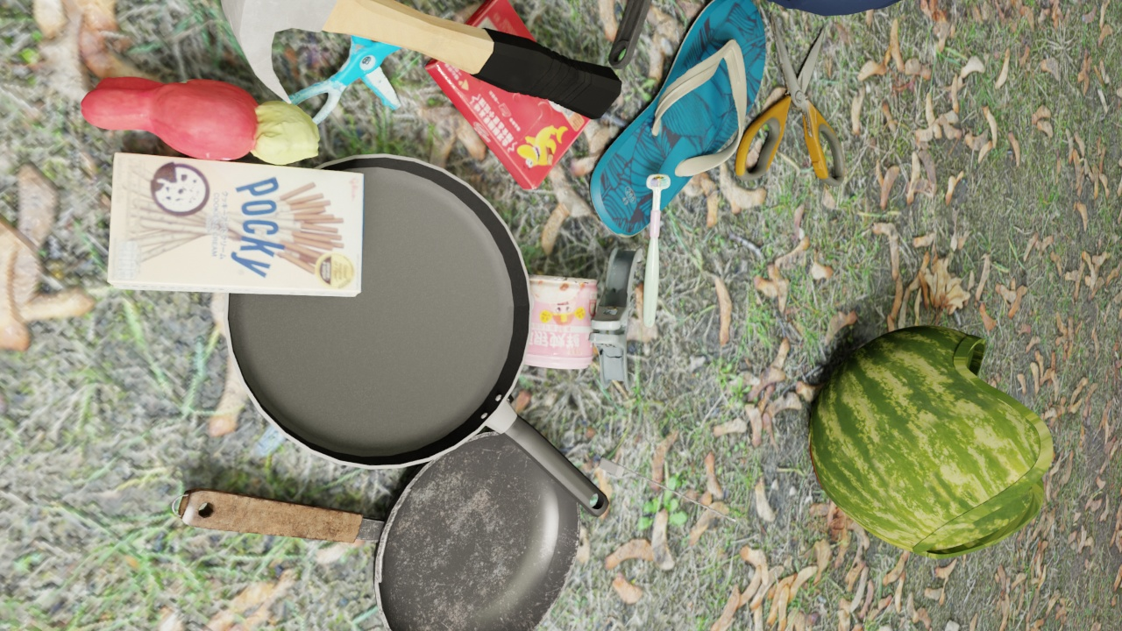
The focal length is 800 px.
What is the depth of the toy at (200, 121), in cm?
49.4
